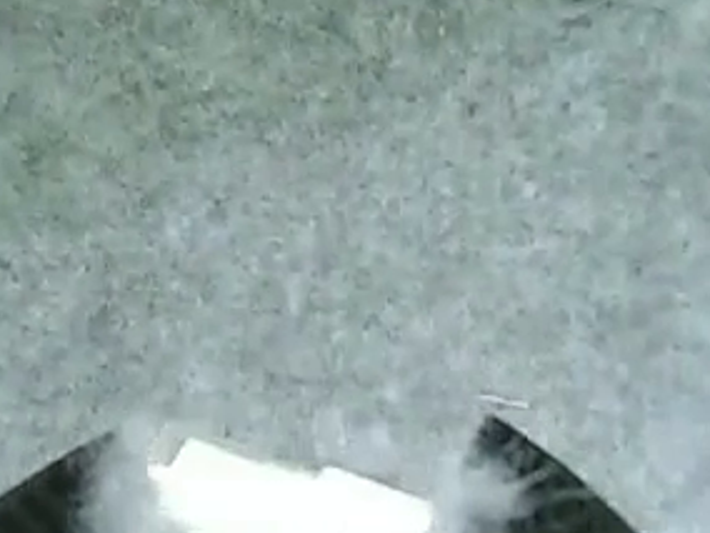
* **estimated depth of pixel <33, 71>:** 17.0 centimetres
* **pixel <33, 71> to pixel <401, 286> straight line:** 6.5 centimetres
* **estimated depth of pixel <206, 451>:** 16.8 centimetres
* **pixel <168, 226> / pixel <101, 294> distance:** 1.5 centimetres
